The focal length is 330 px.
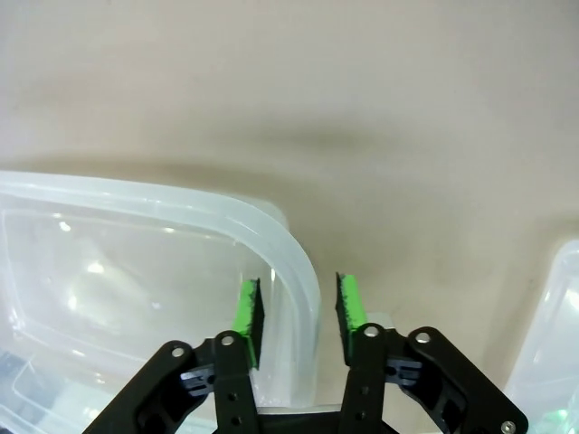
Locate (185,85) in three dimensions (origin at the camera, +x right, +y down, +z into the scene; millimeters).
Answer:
(-58, -77, 166)

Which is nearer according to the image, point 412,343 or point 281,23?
point 412,343

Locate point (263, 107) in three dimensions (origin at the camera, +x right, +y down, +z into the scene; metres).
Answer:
(-0.014, -0.061, 0.165)

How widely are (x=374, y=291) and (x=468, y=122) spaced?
0.111m

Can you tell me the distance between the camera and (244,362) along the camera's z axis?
0.311 feet

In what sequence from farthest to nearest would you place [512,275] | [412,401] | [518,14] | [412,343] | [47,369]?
[47,369]
[412,401]
[512,275]
[518,14]
[412,343]

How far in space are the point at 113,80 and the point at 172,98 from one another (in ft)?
0.149

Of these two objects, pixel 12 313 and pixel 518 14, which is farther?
pixel 12 313

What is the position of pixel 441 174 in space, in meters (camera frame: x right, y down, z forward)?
(0.082, -0.027, 0.165)

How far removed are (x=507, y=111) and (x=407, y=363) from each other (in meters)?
0.149

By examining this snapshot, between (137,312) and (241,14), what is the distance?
20.3 cm

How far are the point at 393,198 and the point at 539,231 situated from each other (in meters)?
0.105

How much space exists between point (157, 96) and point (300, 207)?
0.343ft

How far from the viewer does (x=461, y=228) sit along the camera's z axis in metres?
0.171

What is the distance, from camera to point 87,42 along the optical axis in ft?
0.532

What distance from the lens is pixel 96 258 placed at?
0.665ft

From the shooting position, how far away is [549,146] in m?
0.151

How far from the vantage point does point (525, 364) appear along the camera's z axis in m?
0.194

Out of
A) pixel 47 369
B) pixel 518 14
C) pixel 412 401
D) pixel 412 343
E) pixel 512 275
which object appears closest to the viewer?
pixel 412 343

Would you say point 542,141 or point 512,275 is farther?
point 512,275

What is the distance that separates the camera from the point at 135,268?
20.1 cm

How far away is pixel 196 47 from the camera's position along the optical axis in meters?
0.159

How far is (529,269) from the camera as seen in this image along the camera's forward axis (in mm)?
173
